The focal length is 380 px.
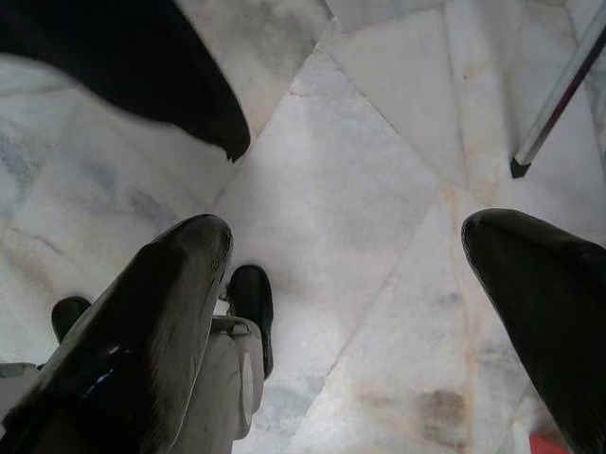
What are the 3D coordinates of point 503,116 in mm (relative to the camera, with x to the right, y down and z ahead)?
(363, -190, 693)

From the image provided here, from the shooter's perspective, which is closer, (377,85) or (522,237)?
(522,237)

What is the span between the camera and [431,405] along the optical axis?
0.664 metres

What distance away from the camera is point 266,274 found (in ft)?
2.151

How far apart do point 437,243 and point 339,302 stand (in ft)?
0.663

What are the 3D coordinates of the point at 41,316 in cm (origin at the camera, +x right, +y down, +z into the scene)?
(-43.8, 15.9, 63.5)

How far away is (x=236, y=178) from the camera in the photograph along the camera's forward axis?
0.660 m

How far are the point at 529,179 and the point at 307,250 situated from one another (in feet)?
1.390

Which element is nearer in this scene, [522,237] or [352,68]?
[522,237]

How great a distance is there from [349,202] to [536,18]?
49.3 cm

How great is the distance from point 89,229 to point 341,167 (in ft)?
1.453

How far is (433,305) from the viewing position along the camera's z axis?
669 millimetres

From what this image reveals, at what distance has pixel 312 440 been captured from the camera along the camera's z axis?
2.135 ft

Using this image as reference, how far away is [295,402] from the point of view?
0.651 metres

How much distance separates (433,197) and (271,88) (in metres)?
0.344

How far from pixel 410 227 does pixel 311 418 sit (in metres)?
0.372

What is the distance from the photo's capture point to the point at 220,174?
2.163ft

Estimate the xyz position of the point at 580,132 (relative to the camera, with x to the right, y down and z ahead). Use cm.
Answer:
(51.0, -16.3, 70.1)

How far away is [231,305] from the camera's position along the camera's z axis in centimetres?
63.5

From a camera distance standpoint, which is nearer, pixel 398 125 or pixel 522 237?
pixel 522 237

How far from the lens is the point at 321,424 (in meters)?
0.653
